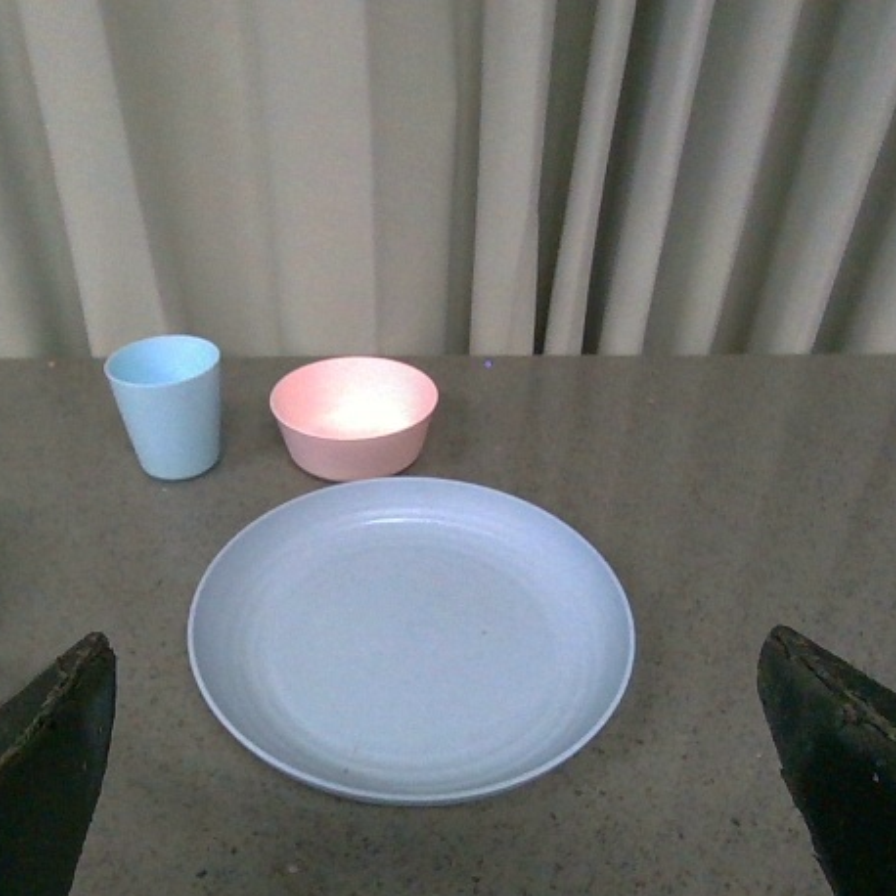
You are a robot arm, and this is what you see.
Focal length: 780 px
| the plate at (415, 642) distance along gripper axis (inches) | 9.4 |
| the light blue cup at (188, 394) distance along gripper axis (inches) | 15.7 |
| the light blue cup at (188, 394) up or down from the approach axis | down |
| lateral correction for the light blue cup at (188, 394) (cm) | 13.0 to the left |
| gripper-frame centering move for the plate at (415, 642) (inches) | 0.6 to the right, 8.4 down |
